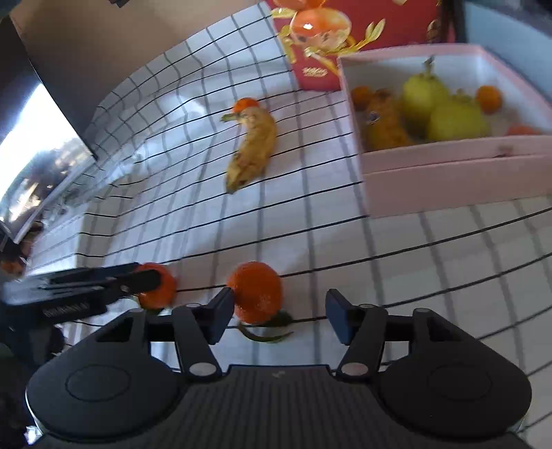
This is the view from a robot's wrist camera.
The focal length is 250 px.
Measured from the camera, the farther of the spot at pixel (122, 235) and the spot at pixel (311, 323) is the spot at pixel (122, 235).
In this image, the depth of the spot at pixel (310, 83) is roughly 0.34 m.
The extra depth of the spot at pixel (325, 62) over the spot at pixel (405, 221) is 0.11 m.
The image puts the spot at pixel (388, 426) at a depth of 0.04 m.
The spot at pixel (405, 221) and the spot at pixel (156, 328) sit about 0.18 m from each other.
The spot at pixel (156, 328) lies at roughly 0.08 m from the camera.
